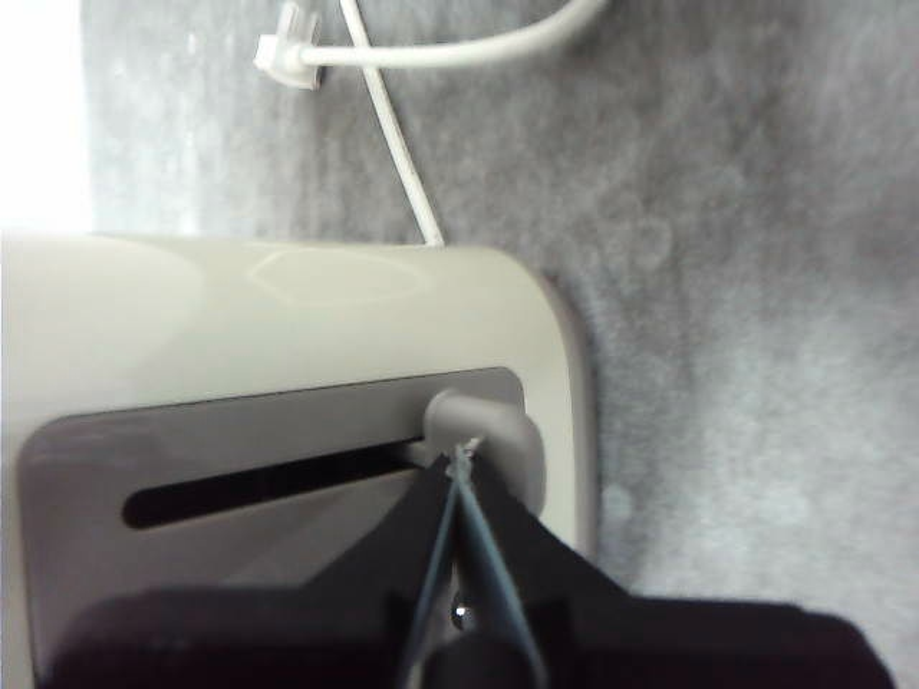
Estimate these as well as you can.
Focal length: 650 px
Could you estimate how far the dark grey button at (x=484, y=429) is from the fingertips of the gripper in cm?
1.1
